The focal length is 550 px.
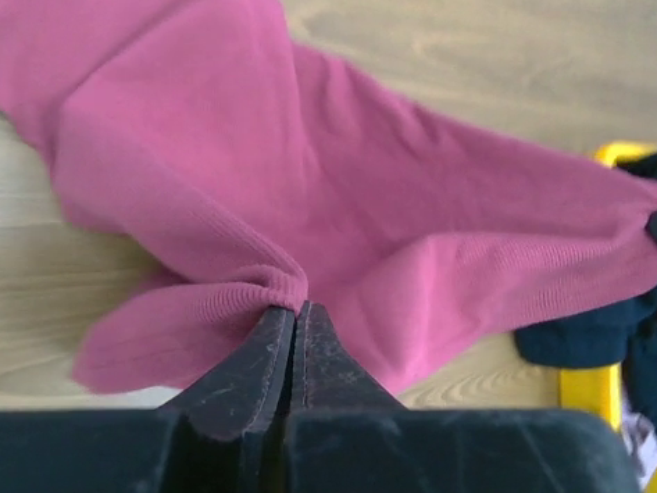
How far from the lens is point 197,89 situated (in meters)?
0.296

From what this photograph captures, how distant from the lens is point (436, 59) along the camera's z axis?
0.436m

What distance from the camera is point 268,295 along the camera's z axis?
0.479 feet

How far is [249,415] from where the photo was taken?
0.072m

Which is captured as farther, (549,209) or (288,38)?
(288,38)

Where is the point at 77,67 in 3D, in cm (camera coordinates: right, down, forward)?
(-12.6, -9.0, 27.0)

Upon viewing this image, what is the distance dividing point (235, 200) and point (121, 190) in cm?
8.0

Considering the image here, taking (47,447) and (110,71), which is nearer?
(47,447)

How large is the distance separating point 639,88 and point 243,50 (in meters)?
0.504

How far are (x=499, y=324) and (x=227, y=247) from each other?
0.132m

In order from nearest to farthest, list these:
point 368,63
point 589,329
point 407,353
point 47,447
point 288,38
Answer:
point 47,447, point 407,353, point 288,38, point 368,63, point 589,329

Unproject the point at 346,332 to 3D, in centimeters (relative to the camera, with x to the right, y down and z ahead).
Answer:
(0.8, 3.9, 24.4)

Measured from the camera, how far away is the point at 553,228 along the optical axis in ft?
0.857

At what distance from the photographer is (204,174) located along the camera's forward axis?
0.990ft

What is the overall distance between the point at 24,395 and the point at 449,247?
0.229 m

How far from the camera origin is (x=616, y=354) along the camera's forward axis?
1.531 ft

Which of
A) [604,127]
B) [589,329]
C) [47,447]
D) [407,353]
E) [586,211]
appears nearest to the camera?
[47,447]

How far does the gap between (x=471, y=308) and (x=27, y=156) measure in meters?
0.235

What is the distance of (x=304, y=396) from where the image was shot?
0.268 feet

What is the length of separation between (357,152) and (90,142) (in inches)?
5.92

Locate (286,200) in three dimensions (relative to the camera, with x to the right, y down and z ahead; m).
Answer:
(-0.025, -0.028, 0.328)

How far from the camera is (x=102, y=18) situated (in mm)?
273

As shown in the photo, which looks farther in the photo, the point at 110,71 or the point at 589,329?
the point at 589,329
